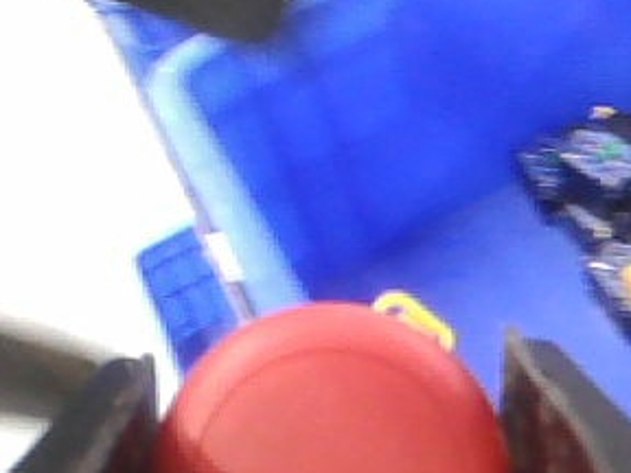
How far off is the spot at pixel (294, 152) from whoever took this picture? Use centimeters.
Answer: Approximately 48.5 centimeters.
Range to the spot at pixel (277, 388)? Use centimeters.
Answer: Approximately 11.2 centimeters.
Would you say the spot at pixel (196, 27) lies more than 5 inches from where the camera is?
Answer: Yes.
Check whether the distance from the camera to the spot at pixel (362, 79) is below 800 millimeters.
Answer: Yes.
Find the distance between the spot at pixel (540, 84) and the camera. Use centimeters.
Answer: Approximately 52.3 centimeters.
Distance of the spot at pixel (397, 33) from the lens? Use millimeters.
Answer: Approximately 469 millimeters.
